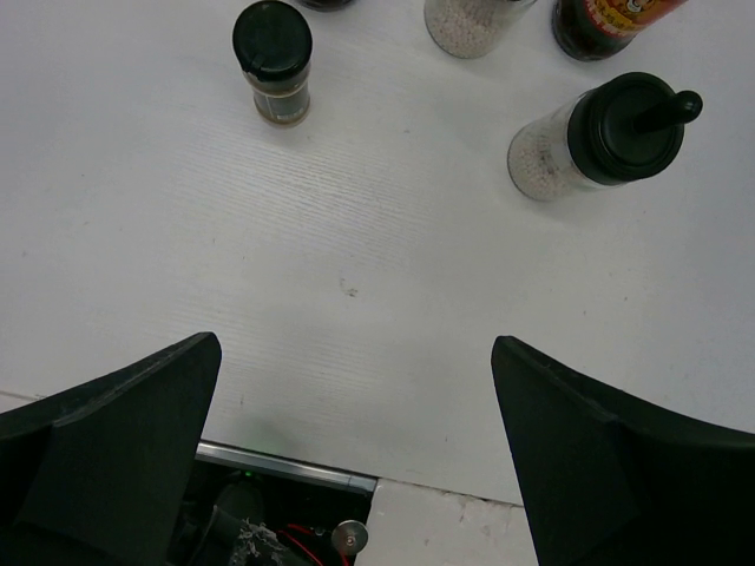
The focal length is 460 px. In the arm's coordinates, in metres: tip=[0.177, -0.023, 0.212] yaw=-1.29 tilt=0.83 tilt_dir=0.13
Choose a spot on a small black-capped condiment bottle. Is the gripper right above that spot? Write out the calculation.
Small black-capped condiment bottle: pixel (615, 136)
Going straight down, the gripper lands at: (324, 295)
Error right in the picture: about 0.157 m
Error up in the picture: about 0.096 m
Picture right, in the arm's axes = (cos(yaw), sin(yaw)) = (cos(-1.29), sin(-1.29)) = (0.277, -0.961)
Picture up, in the arm's axes = (-sin(yaw), cos(yaw)) = (0.961, 0.277)
Move = error right * picture right + error up * picture up = 0.157 * (0.277, -0.961) + 0.096 * (0.961, 0.277) = (0.136, -0.124) m
New position = tip + move = (0.177, -0.023) + (0.136, -0.124) = (0.313, -0.147) m
Distance to move = sqrt(0.136^2 + (-0.124)^2) = 0.184 m
Lined up (within 0.02 m)? 0.184 >= 0.02, so no
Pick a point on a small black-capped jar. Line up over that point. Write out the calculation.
Small black-capped jar: pixel (271, 30)
Going straight down, the gripper lands at: (324, 295)
Error right in the picture: about -0.031 m
Error up in the picture: about 0.142 m
Picture right, in the arm's axes = (cos(yaw), sin(yaw)) = (cos(-1.29), sin(-1.29)) = (0.277, -0.961)
Picture up, in the arm's axes = (-sin(yaw), cos(yaw)) = (0.961, 0.277)
Move = error right * picture right + error up * picture up = -0.031 * (0.277, -0.961) + 0.142 * (0.961, 0.277) = (0.128, 0.069) m
New position = tip + move = (0.177, -0.023) + (0.128, 0.069) = (0.305, 0.046) m
Distance to move = sqrt(0.128^2 + 0.069^2) = 0.145 m
Lined up before moving (within 0.02 m)? 0.145 >= 0.02, so no
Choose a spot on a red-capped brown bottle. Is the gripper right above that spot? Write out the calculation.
Red-capped brown bottle: pixel (593, 30)
Going straight down, the gripper lands at: (324, 295)
Error right in the picture: about 0.189 m
Error up in the picture: about 0.191 m
Picture right, in the arm's axes = (cos(yaw), sin(yaw)) = (cos(-1.29), sin(-1.29)) = (0.277, -0.961)
Picture up, in the arm's axes = (-sin(yaw), cos(yaw)) = (0.961, 0.277)
Move = error right * picture right + error up * picture up = 0.189 * (0.277, -0.961) + 0.191 * (0.961, 0.277) = (0.236, -0.129) m
New position = tip + move = (0.177, -0.023) + (0.236, -0.129) = (0.413, -0.152) m
Distance to move = sqrt(0.236^2 + (-0.129)^2) = 0.269 m
Lined up (within 0.02 m)? 0.269 >= 0.02, so no
